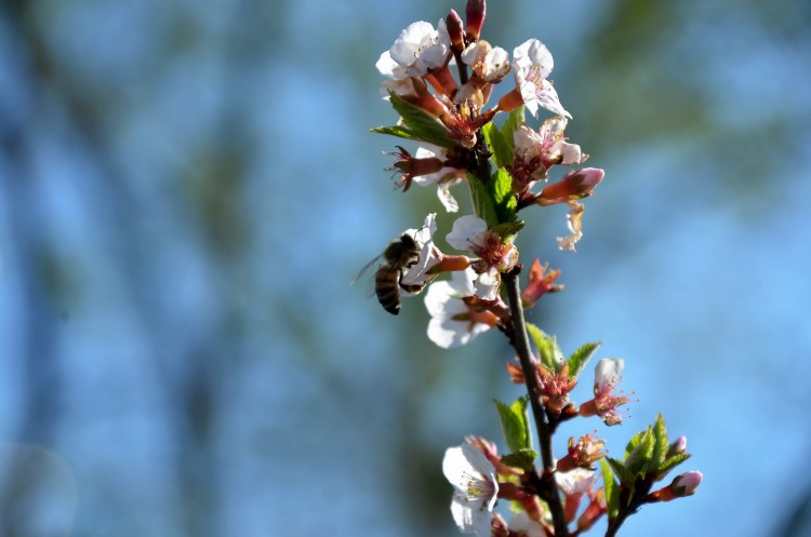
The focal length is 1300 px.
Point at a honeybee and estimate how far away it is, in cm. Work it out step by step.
Location: (394, 271)
Opposite edges: (383, 308), (408, 233)
Apparent size = sqrt((408 - 383)**2 + (308 - 233)**2) = 79 px
Real size ~ 1.3 cm
Depth = focal length * real size / apparent size = 1300 * 1.3 / 79 = 21.4 cm
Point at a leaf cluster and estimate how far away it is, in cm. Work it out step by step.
Location: (638, 468)
Opposite edges: (608, 512), (666, 430)
Apparent size = sqrt((666 - 608)**2 + (512 - 430)**2) = 100 px
Real size ~ 1.4 cm
Depth = focal length * real size / apparent size = 1300 * 1.4 / 100 = 18.2 cm
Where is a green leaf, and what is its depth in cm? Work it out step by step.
Location: (416, 124)
Opposite edges: (391, 105), (455, 144)
Apparent size = sqrt((455 - 391)**2 + (144 - 105)**2) = 75 px
Real size ~ 1.1 cm
Depth = focal length * real size / apparent size = 1300 * 1.1 / 75 = 19.1 cm
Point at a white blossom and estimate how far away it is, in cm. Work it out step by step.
Location: (535, 78)
Opposite edges: (523, 42), (557, 115)
Apparent size = sqrt((557 - 523)**2 + (115 - 42)**2) = 81 px
Real size ~ 1.2 cm
Depth = focal length * real size / apparent size = 1300 * 1.2 / 81 = 19.3 cm
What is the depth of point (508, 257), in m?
0.177
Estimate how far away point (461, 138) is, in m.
0.181
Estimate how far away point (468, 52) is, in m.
0.185
